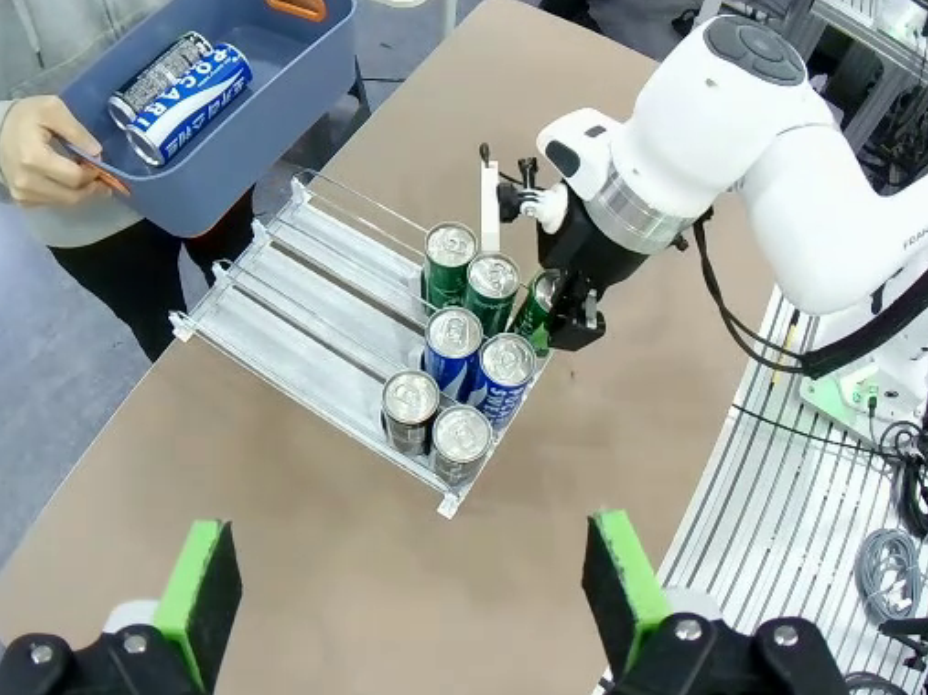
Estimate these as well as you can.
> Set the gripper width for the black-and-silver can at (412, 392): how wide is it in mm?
47 millimetres
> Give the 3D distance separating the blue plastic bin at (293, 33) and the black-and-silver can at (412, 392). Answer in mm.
403 millimetres
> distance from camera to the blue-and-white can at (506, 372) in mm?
574 millimetres
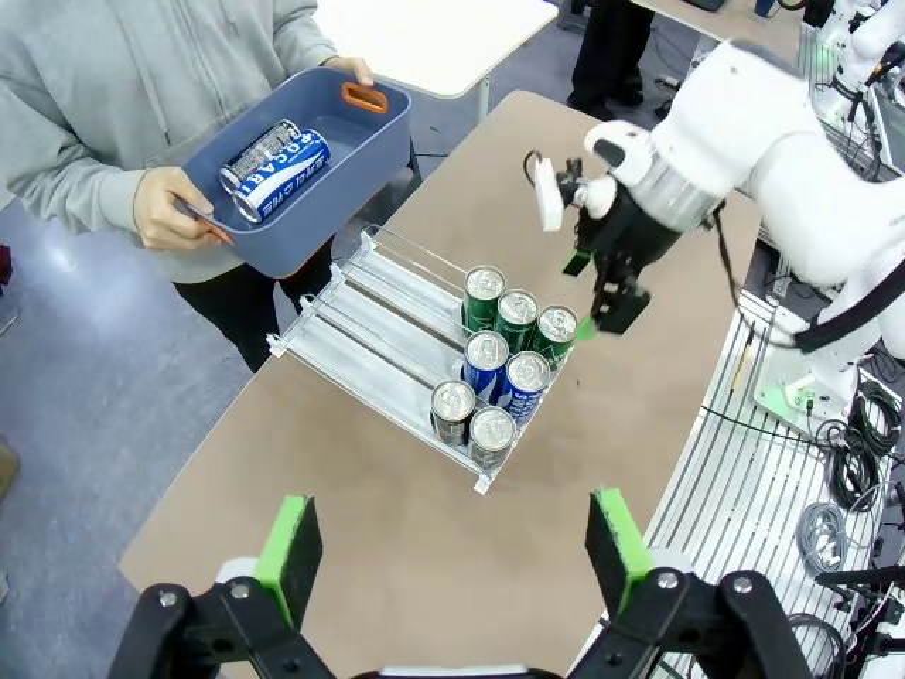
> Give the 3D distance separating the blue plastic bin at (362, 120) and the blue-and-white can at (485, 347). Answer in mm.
360 millimetres
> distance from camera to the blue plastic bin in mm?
657 millimetres
